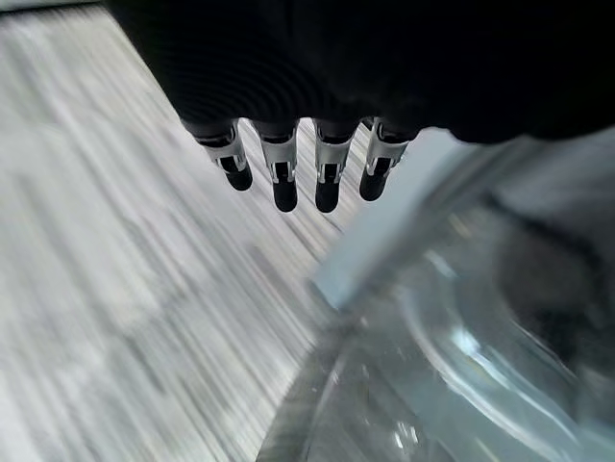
Prompt: How much larger is the depth of point 538,183 than that of point 391,83 in mm?
Response: About 211 mm.

Prompt: Need depth of point 248,107 from the camera. (in mm)
Response: About 83 mm.

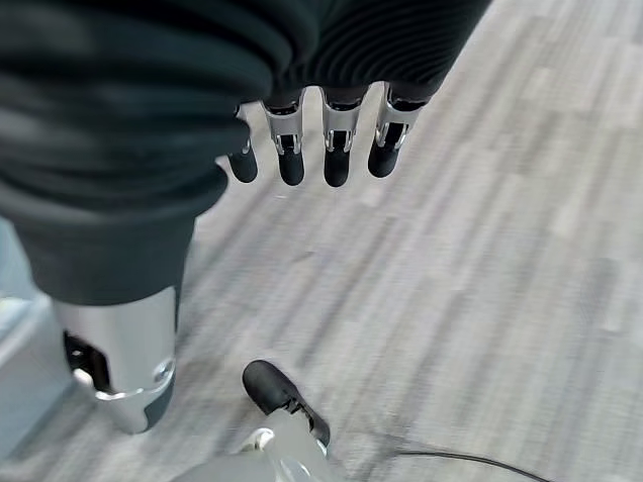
Prompt: How much larger is the depth of point 540,32 than that of point 543,137 in mm?
Response: About 147 mm.

Prompt: Need depth of point 312,203 from the camera. (in mm)
Response: About 715 mm.

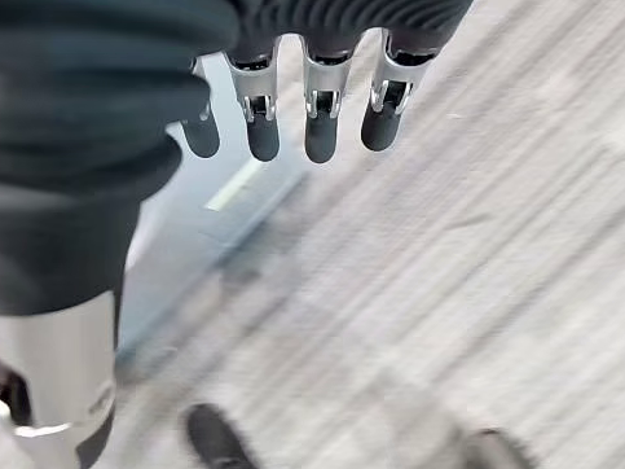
Prompt: How much larger is the depth of point 197,255 than that of point 436,43 in mm?
Response: About 396 mm.

Prompt: Need depth of point 139,240 from the camera. (in mm)
Response: About 387 mm.

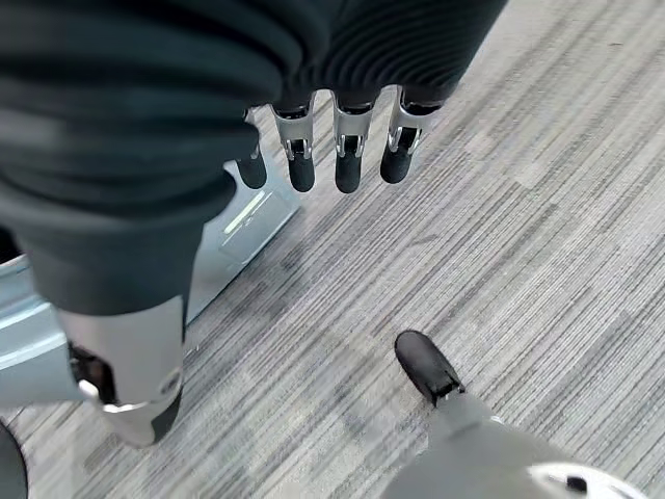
Prompt: How much larger is the depth of point 645,117 than that of point 291,135 in mm?
Response: About 434 mm.

Prompt: Need depth of point 266,252 from the camera. (in mm)
Response: About 644 mm.

